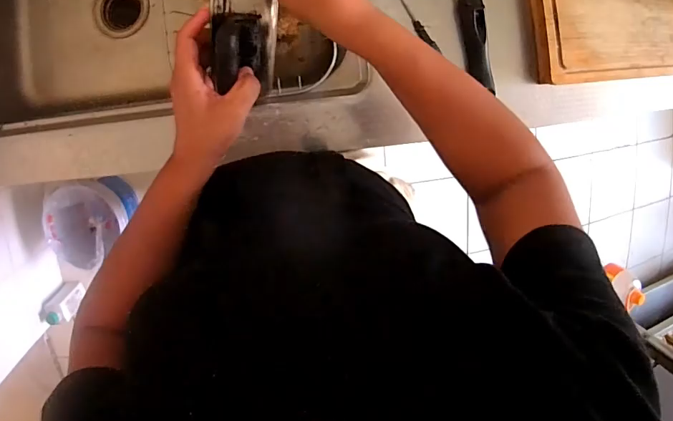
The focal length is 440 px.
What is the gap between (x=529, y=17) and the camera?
0.58 metres

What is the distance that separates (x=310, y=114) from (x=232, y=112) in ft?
0.75

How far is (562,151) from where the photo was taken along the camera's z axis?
158.1 centimetres

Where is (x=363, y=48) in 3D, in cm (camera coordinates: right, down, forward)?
(2.2, -12.5, 32.5)

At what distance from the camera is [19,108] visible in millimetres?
643

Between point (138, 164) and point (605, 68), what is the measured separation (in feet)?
2.41

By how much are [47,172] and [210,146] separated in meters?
0.36

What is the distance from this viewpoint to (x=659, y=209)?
1794 millimetres

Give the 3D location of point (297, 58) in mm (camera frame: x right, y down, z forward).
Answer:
(-55, -218, 602)

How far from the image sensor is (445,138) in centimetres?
35.7

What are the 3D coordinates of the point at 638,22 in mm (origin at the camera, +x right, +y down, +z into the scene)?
(536, -291, 572)

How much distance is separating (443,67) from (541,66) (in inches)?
13.85

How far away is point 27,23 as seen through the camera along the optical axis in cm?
62.8

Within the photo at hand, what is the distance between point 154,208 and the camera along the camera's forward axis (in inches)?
14.12

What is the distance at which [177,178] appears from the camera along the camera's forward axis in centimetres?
35.6

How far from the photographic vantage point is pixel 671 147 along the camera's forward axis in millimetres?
1745

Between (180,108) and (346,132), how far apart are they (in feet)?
0.92
